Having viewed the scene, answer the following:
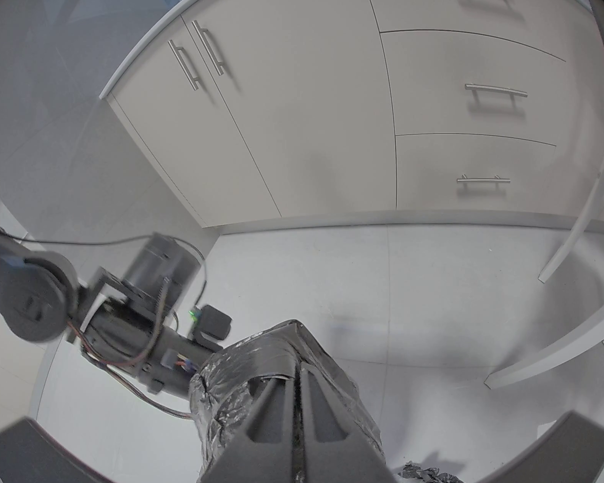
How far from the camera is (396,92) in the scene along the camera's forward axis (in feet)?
1.12

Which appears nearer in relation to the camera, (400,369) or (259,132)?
(400,369)

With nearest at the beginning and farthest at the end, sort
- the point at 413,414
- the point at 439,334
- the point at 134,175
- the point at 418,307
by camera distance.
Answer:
1. the point at 413,414
2. the point at 439,334
3. the point at 418,307
4. the point at 134,175

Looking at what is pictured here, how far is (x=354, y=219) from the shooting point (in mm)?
711

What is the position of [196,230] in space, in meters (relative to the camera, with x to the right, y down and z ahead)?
(-0.474, -0.058, 0.825)

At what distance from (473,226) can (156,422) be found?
1.26m

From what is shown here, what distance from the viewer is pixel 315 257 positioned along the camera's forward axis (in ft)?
2.23

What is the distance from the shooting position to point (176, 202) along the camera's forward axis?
729 millimetres

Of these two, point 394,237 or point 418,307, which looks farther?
point 394,237

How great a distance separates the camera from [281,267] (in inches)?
27.36

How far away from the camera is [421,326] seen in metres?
0.42

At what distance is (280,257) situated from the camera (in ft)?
2.38

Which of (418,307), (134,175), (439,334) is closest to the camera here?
(439,334)

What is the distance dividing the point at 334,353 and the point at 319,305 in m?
0.14

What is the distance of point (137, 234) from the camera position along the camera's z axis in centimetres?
56.6

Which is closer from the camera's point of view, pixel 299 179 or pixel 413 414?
pixel 413 414

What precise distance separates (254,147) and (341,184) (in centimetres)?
26.2

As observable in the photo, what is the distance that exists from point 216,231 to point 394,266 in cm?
81.1

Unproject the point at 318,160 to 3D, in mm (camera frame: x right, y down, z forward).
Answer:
(45, -215, 512)

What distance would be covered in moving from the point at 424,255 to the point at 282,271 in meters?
0.47

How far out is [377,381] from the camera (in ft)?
1.20

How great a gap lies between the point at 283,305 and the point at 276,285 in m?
0.08

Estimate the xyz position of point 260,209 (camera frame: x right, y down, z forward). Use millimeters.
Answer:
(-148, -116, 697)
